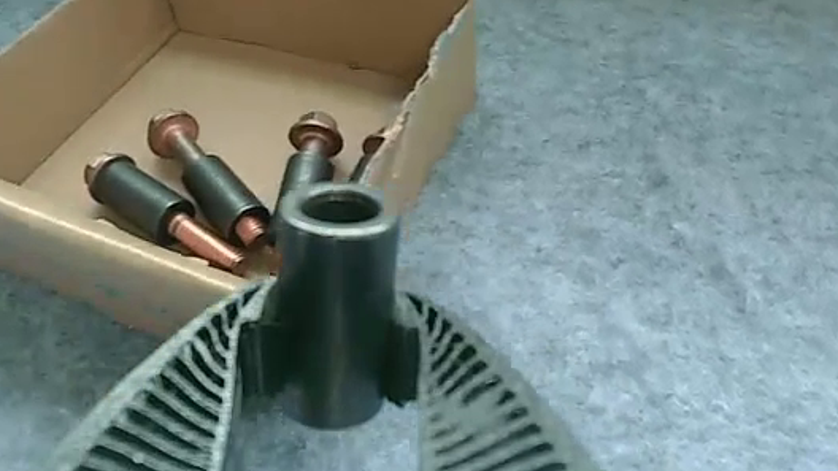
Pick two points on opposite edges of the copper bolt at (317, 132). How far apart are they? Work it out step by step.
True size ≈ 1.9 cm
Edges: (292, 126), (341, 139)
Size in pixels = √((341 - 292)² + (139 - 126)²) = 51 px
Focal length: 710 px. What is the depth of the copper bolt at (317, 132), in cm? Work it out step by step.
Depth = focal length · true size / size in pixels = 710 · 1.9 / 51 = 26.5 cm
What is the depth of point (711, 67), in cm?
29.6
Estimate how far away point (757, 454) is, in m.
0.19
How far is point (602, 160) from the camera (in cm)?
26.6
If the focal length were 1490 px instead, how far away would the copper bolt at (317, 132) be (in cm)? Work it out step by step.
Depth = focal length · true size / size in pixels = 1490 · 1.9 / 51 = 55.5 cm
